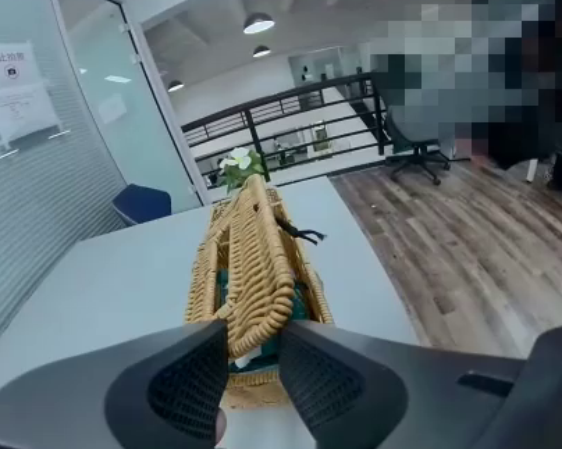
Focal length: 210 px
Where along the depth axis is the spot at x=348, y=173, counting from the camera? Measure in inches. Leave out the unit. 92.2
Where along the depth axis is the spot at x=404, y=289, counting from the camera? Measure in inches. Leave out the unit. 41.8
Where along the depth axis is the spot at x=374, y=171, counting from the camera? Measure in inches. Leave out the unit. 86.5
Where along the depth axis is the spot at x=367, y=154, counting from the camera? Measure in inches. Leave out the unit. 96.4
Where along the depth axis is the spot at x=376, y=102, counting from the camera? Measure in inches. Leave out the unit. 76.4
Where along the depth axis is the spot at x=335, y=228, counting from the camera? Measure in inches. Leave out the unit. 15.1
